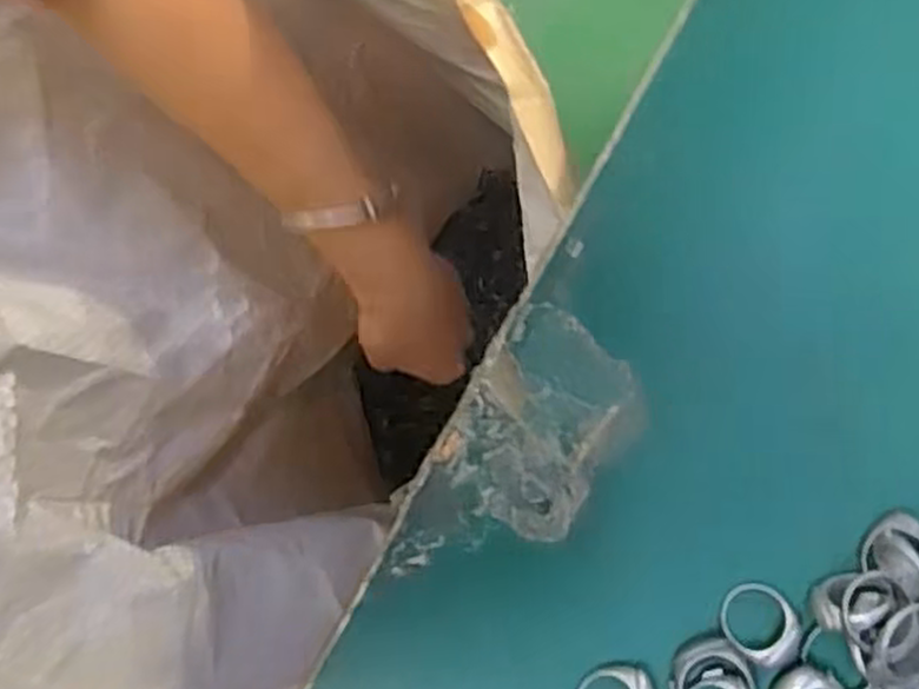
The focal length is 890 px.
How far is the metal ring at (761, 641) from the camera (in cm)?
25.9
